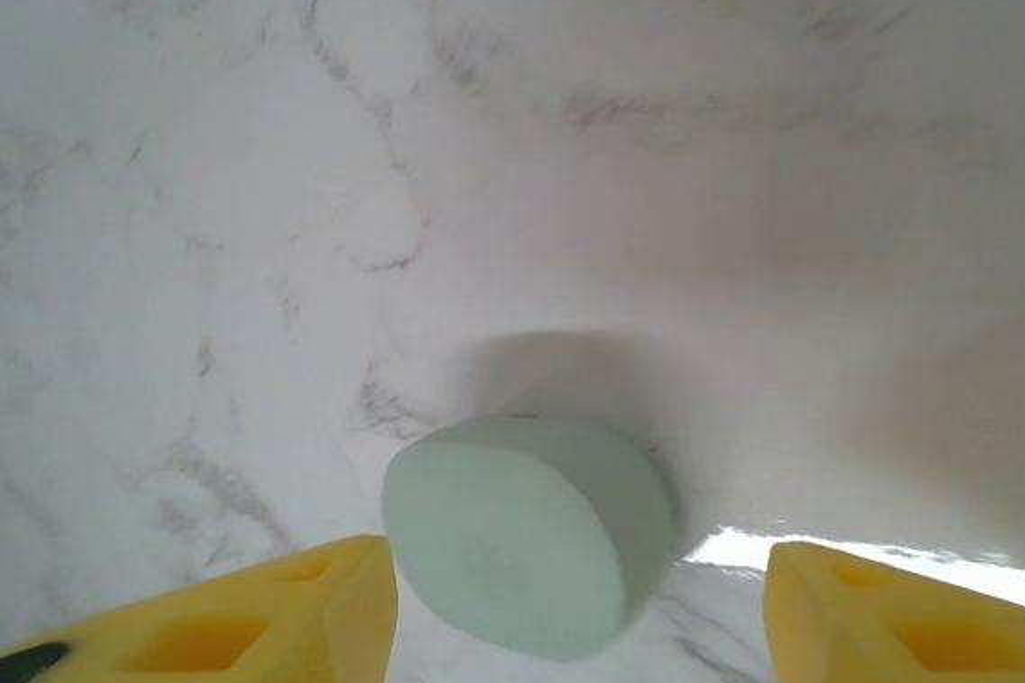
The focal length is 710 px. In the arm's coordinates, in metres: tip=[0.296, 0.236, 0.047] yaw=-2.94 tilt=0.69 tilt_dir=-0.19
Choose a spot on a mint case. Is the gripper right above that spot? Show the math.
Mint case: pixel (532, 534)
Where the gripper would land: (720, 465)
Offset right in the picture ≈ -0.022 m
Offset up in the picture ≈ -0.010 m
Picture right, in the arm's axes = (cos(yaw), sin(yaw)) = (cos(-2.94), sin(-2.94)) = (-0.980, -0.200)
Picture up, in the arm's axes = (-sin(yaw), cos(yaw)) = (0.200, -0.980)
Move = offset right × picture right + offset up × picture up = -0.022 × (-0.980, -0.200) + (-0.010) × (0.200, -0.980) = (0.020, 0.014) m
Goal = tip + move = (0.296, 0.236) + (0.020, 0.014) = (0.316, 0.250) m
Length of the move = √(0.020² + 0.014²) = 0.024 m
Lined up (within 0.02 m)? 0.024 ≥ 0.02, so no
